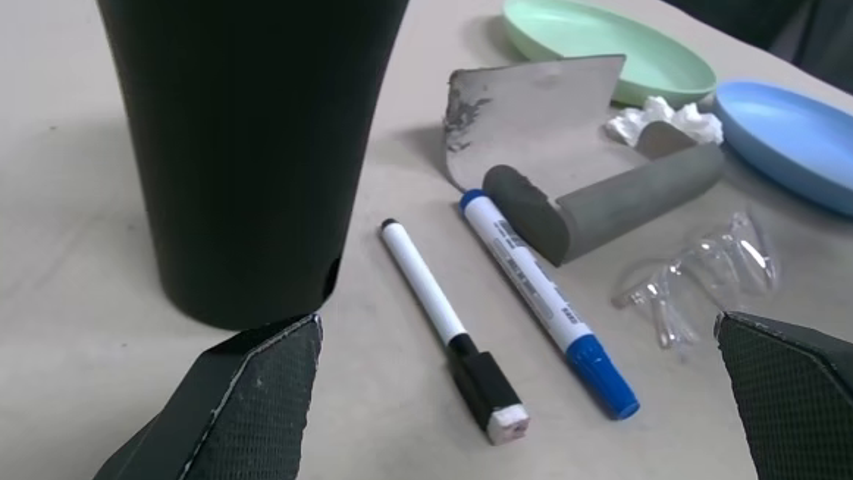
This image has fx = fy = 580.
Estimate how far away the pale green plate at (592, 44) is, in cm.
40.1
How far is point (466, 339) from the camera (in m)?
0.166
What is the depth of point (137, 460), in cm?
5.9
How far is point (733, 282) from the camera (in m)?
0.239
